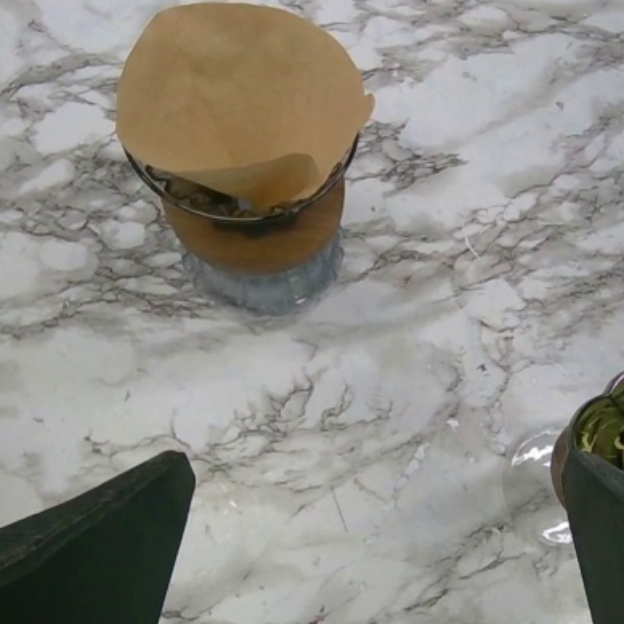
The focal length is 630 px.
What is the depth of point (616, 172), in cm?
51.2
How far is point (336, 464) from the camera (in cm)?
41.8
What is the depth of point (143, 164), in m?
0.277
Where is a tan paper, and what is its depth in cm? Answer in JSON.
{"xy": [243, 98], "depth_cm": 31.2}
